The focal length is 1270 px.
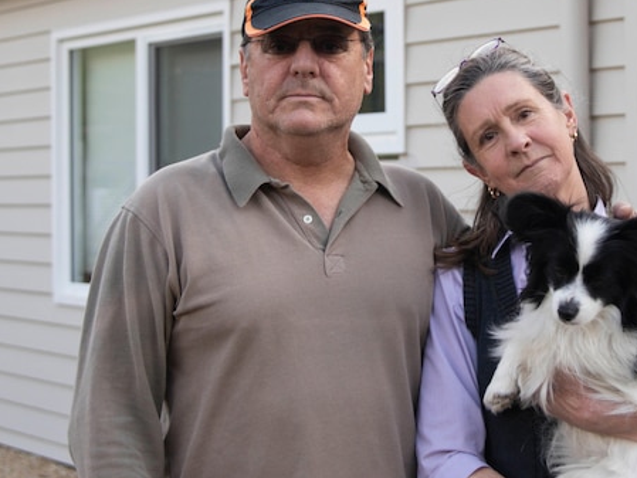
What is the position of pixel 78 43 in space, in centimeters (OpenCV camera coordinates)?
(-146, -119, 792)

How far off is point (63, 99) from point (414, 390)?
6.16 metres

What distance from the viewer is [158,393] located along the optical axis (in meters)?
2.22

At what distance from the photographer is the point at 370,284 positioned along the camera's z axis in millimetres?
2232

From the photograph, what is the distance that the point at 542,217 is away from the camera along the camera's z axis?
2.09 meters

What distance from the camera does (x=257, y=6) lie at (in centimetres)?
230

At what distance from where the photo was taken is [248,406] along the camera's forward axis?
2.18 metres

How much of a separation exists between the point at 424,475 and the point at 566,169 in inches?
23.8

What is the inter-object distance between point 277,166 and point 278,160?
1 cm

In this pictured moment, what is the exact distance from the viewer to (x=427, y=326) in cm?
230

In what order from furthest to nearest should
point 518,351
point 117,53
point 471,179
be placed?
point 117,53, point 471,179, point 518,351

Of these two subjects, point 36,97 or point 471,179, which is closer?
point 471,179

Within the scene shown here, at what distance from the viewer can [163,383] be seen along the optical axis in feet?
7.30

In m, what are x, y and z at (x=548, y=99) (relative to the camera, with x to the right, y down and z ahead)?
(0.42, -0.25, 2.29)

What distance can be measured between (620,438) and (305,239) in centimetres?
64

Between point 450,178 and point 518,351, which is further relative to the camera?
point 450,178

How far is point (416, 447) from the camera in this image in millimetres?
2242

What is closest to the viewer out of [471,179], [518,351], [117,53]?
[518,351]

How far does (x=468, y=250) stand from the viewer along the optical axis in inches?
90.4

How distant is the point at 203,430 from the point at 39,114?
6364 millimetres

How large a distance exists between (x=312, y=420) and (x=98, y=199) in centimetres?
596

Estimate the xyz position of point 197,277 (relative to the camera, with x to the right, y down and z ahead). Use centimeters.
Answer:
(-20, 6, 218)

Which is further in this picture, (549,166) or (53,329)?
(53,329)
